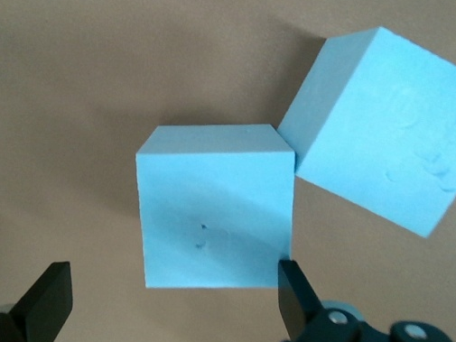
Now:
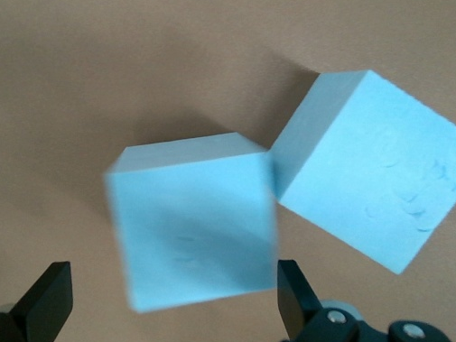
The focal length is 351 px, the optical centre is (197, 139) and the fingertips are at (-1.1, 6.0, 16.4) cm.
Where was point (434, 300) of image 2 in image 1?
out of view
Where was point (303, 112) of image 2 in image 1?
[313, 80]
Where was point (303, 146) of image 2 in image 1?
[316, 115]
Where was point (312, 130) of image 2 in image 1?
[326, 95]
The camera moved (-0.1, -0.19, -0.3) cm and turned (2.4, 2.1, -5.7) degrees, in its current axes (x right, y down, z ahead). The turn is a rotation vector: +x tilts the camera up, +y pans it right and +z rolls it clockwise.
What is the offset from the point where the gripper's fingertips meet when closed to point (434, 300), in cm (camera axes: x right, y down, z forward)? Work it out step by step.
Same point in image 1: out of view, so can't triangulate
Estimated depth ≈ 20.4 cm
Right of the camera ≈ 14.0 cm
Down from the camera ≈ 9.5 cm
From the fingertips = (right, down, depth) − fingertips = (14.0, 9.5, 20.4) − (-1.1, 6.0, 16.4) = (15.1, 3.5, 4.0) cm
Between the fingers? no
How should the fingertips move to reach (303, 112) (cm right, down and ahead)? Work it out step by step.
Same point in image 1: (313, 80)
Lens distortion: small
Corrected for the turn = (313, 80) rotated by (-2.4, -2.1, 5.7) degrees = (303, 107)
Disparity in y = 107 − 112 = -5 px, too small to triangulate
Estimated depth ≈ 17.3 cm
Right of the camera = (x − centre x) × depth / focal length = (303 − 197) × 17.3 / 351 = 5.2 cm
Down from the camera = (y − centre y) × depth / focal length = (112 − 139) × 17.3 / 351 = -1.3 cm
From the fingertips = (right, down, depth) − fingertips = (5.2, -1.3, 17.3) − (-1.1, 6.0, 16.4) = (6.3, -7.3, 0.9) cm
Between the fingers? no
